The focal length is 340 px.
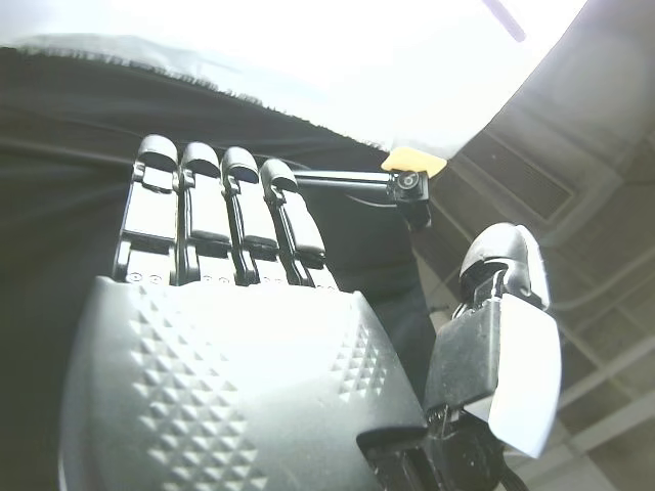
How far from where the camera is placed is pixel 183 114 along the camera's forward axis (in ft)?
2.11

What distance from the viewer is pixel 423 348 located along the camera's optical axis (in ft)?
2.95

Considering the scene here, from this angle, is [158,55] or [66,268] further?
[66,268]

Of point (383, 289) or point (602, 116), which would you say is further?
point (602, 116)

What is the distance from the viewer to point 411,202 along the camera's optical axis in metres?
0.37

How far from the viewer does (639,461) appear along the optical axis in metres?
1.96

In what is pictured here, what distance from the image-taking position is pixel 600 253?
2010 millimetres

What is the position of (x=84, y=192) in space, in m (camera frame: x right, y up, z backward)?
(-0.395, 0.120, -0.520)

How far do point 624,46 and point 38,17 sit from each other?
7.972 feet

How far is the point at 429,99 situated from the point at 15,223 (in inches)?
24.60

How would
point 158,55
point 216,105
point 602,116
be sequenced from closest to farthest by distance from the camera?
point 158,55, point 216,105, point 602,116

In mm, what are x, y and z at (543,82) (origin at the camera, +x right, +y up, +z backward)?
(1231, 1122, -1992)

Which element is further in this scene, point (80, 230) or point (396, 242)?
point (396, 242)

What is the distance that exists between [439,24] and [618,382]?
2.35 m

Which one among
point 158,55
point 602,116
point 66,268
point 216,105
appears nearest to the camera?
point 158,55

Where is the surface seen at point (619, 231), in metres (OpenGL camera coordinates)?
(1.616, 0.219, -1.910)

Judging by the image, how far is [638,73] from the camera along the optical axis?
166.6 centimetres

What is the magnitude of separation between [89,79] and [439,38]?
0.55 meters

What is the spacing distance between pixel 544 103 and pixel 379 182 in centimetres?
213.0

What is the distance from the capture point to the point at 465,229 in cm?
262.9

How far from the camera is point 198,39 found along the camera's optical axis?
0.36m

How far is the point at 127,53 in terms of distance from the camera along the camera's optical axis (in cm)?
33.4

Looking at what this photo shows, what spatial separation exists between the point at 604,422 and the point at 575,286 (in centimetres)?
85.6
